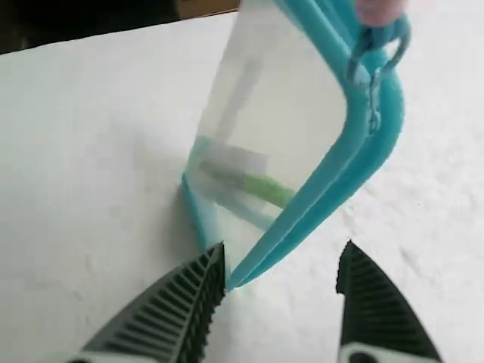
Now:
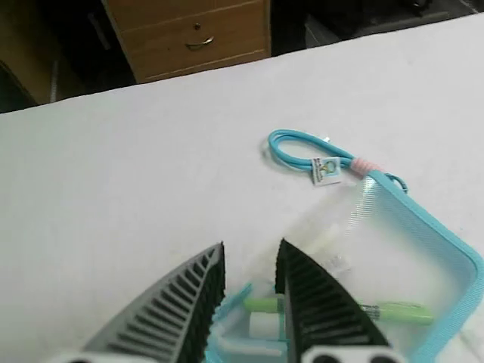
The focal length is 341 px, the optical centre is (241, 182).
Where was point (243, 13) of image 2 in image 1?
out of view
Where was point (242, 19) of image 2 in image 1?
out of view
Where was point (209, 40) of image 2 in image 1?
out of view
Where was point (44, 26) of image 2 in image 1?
out of view
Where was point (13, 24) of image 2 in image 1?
out of view
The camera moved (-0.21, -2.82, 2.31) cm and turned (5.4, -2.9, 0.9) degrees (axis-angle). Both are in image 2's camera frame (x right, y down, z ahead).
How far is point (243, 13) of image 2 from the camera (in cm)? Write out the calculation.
Match in image 1: out of view, so can't triangulate
Depth by eye ≈ 122.6 cm
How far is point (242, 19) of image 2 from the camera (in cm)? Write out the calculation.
Match in image 1: out of view, so can't triangulate
Depth by eye ≈ 124.1 cm
